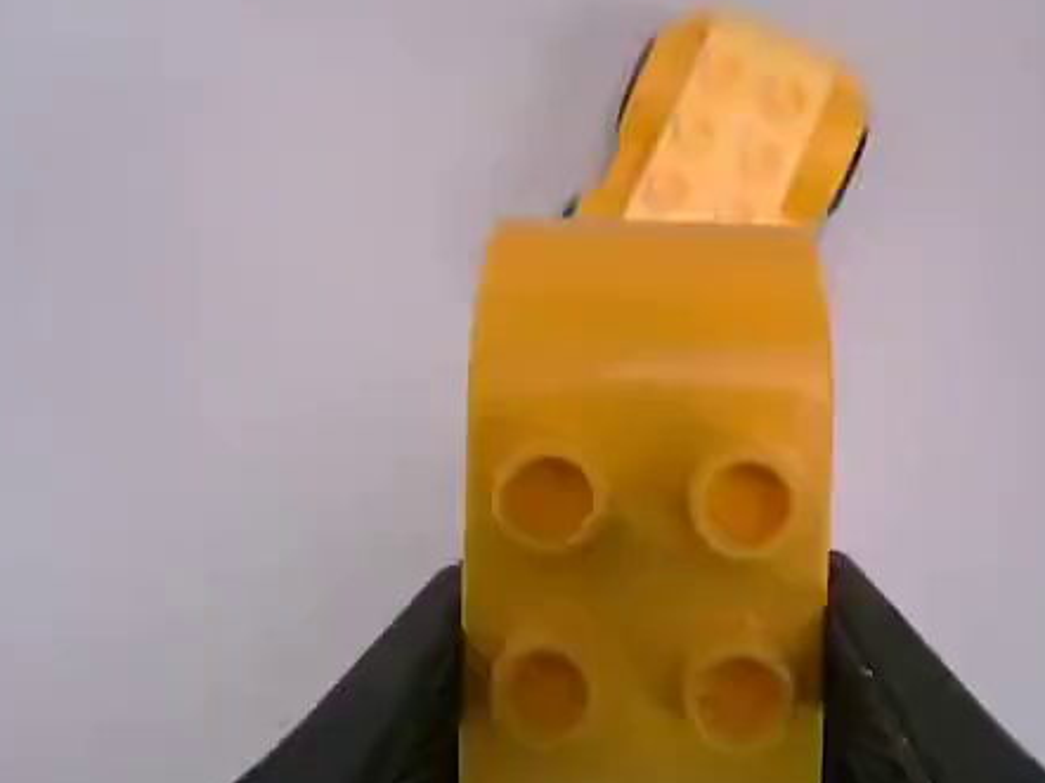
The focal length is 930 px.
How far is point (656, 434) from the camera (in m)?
0.080
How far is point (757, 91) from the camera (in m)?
0.215
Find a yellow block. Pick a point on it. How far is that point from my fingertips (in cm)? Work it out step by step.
Where the fingertips would meet: at (644, 609), depth ≈ 9.5 cm
Yellow block: at (648, 566), depth ≈ 7.9 cm
Ahead = object depth − fingertip depth = 7.9 − 9.5 = -1.6 cm
Right of the fingertips ≈ 0.0 cm
Down from the fingertips ≈ -0.9 cm
Total distance = √(ahead² + right² + down²) = √((-1.6)² + 0.0² + (-0.9)²) = 1.8 cm
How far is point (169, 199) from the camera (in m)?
0.242
